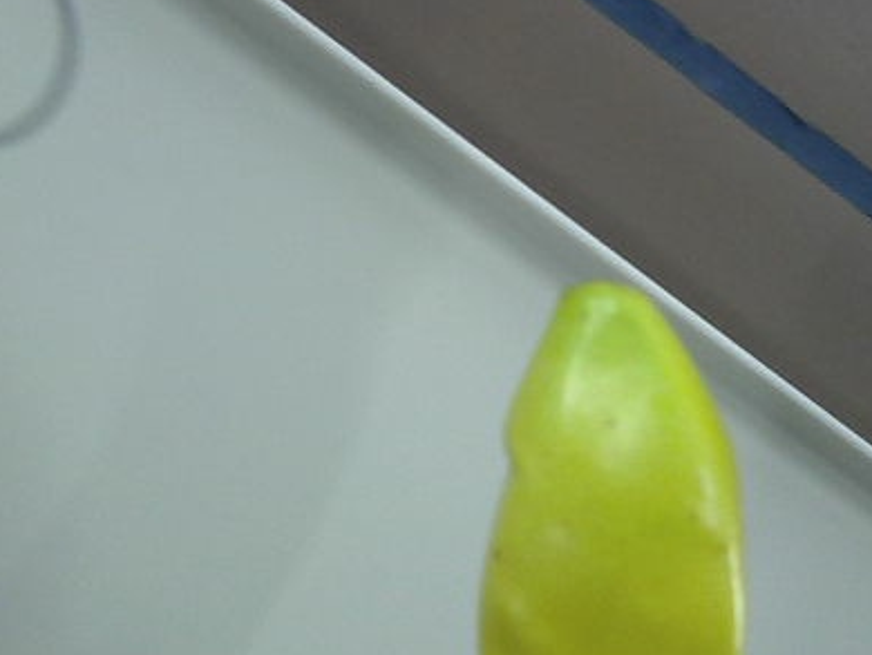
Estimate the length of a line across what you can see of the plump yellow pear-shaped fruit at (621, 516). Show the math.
Actual size ≈ 3.2 cm
Endpoints: (499, 516), (738, 516)
Size in the image = 738 − 499 = 239 px
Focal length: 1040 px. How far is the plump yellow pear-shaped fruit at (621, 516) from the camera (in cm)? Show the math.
Distance = focal length × actual size ÷ size in the image = 1040 × 3.2 ÷ 239 = 13.9 cm
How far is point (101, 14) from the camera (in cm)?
21.0
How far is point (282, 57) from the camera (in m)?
0.219
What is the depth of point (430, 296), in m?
0.232
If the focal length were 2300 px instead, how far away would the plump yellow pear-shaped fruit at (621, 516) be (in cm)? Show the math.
Distance = focal length × actual size ÷ size in the image = 2300 × 3.2 ÷ 239 = 30.8 cm
